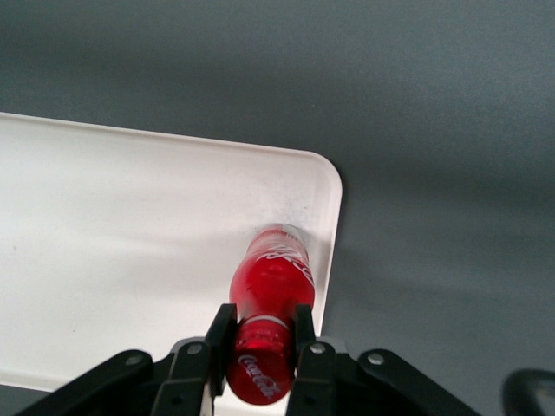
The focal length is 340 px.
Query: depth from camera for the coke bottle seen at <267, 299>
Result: 16.4 cm.
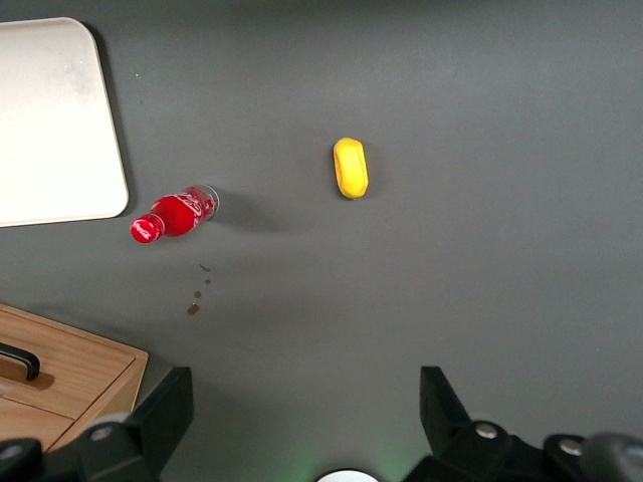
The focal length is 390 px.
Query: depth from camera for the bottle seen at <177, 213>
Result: 44.3 cm.
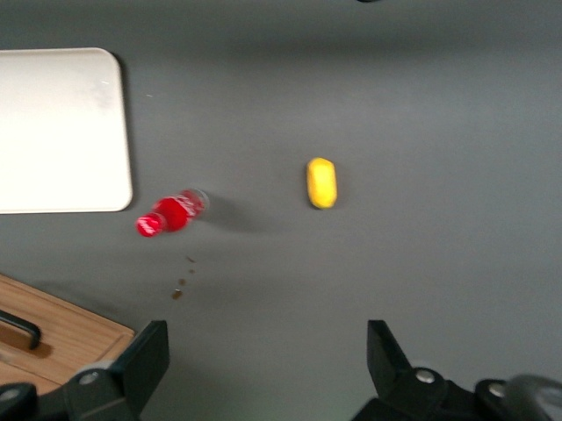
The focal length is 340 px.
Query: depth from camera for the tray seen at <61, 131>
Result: 57.0 cm.
